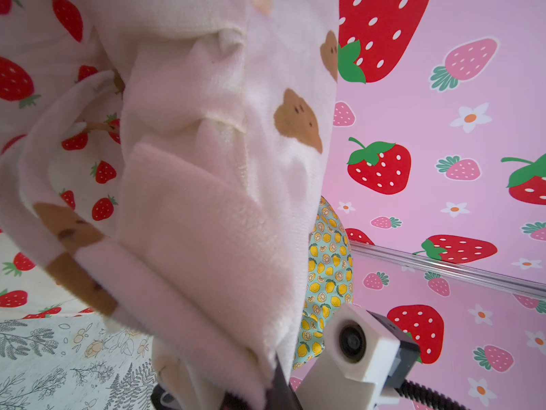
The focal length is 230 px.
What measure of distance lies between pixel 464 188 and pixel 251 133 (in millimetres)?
719

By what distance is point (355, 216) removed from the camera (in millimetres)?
863

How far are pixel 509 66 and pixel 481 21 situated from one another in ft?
0.31

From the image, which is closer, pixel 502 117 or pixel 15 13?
pixel 15 13

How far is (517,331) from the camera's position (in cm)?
73.7

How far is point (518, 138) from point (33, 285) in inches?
30.41

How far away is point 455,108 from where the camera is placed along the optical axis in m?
0.50

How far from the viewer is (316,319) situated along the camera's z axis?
1.526 ft

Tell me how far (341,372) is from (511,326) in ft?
3.17

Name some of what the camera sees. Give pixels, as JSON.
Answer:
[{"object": "plush fabric", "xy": [209, 220]}]

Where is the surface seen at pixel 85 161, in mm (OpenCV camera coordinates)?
(-129, -28, 151)

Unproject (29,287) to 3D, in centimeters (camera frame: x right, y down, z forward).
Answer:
(-16.7, 5.3, 14.5)

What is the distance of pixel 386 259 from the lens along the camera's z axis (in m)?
0.93

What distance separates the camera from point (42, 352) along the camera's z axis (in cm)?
19.0

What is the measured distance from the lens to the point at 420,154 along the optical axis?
23.70 inches

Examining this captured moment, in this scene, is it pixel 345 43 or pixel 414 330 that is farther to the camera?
pixel 414 330

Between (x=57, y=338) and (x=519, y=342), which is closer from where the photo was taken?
(x=57, y=338)

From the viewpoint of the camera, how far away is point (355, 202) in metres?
0.81
